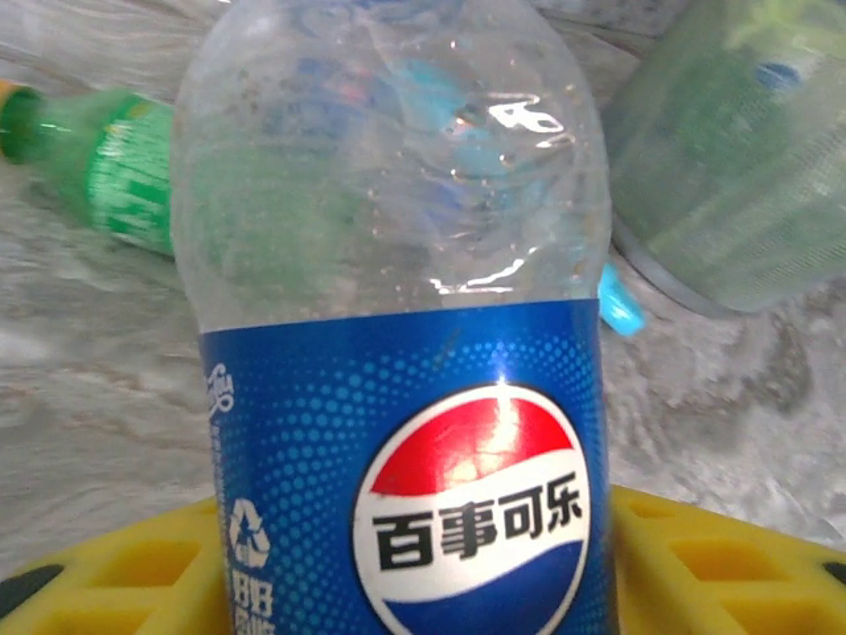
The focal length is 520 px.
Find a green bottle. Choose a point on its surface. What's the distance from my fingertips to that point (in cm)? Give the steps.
Where the fingertips would meet: pixel (436, 513), depth: about 9.3 cm
Green bottle: pixel (95, 144), depth: about 19.2 cm
Ahead = object depth - fingertip depth = 19.2 - 9.3 = 9.9 cm
Right of the fingertips: about -12.6 cm
Down from the fingertips: about -10.0 cm
Distance = sqrt(ahead^2 + right^2 + down^2) = sqrt(9.9^2 + (-12.6)^2 + (-10.0)^2) = 18.9 cm
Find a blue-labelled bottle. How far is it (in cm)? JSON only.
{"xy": [439, 353], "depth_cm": 5.1}
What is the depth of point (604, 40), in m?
0.57
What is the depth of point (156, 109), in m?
0.20
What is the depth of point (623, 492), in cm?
8.5
